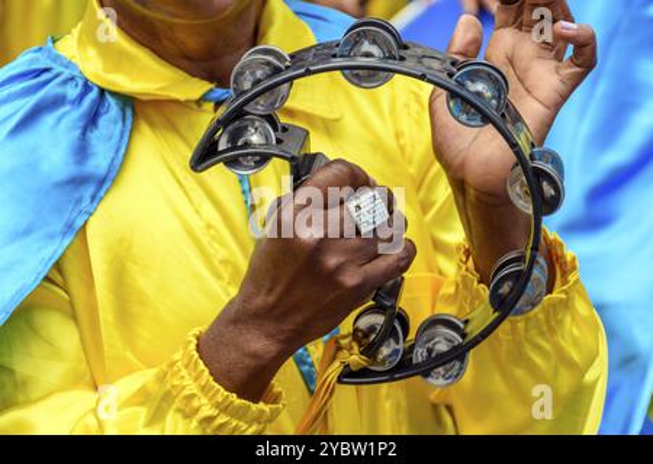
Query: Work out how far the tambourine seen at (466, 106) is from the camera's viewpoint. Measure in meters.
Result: 1.28
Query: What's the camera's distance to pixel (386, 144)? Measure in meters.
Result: 1.47
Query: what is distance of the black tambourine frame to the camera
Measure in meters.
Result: 1.24
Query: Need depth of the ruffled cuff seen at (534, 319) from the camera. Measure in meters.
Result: 1.41
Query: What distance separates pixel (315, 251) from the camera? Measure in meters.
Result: 1.27
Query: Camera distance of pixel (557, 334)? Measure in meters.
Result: 1.42
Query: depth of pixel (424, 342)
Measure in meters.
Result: 1.36
